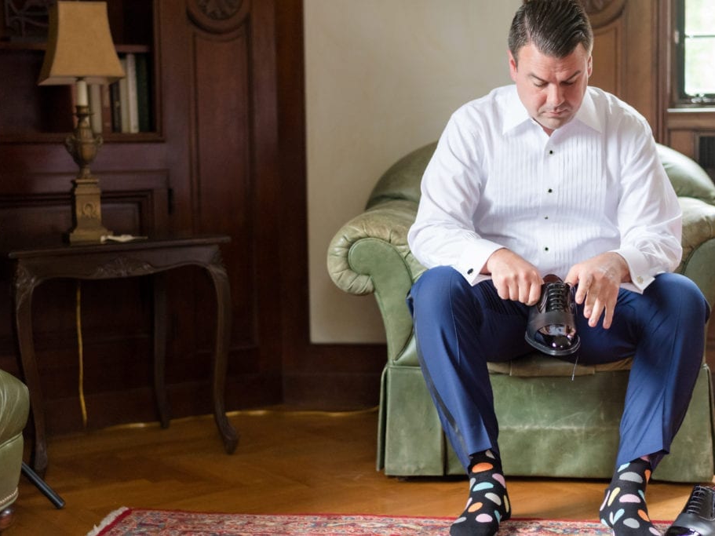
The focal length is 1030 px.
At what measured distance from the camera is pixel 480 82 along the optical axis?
10.7 feet

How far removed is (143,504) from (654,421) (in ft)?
3.73

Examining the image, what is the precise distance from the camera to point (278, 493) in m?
2.40

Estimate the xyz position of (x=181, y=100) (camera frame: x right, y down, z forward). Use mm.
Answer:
(-533, -507, 3143)

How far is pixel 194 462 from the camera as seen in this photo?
2694 millimetres

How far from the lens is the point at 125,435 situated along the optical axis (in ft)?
9.85

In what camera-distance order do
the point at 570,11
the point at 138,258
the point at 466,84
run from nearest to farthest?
the point at 570,11 → the point at 138,258 → the point at 466,84

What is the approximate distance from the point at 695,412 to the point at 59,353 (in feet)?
5.84

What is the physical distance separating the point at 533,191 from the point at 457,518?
2.41ft

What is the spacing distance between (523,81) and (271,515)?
1.07 metres

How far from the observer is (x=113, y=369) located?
3.13 meters

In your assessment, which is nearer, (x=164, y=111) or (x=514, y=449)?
(x=514, y=449)

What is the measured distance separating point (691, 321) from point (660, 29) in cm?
145

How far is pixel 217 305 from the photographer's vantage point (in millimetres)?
2825

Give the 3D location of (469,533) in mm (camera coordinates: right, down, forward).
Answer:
(214, 505, 1964)

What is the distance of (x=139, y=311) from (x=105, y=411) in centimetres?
31

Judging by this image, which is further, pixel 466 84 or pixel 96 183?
pixel 466 84

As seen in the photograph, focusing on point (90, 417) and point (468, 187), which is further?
point (90, 417)

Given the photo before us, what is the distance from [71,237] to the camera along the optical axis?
105 inches

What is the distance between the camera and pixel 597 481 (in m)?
2.41

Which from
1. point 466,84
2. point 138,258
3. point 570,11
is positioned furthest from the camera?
point 466,84

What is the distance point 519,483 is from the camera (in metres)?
2.41

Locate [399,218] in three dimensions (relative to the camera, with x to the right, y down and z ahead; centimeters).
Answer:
(10, -12, 252)
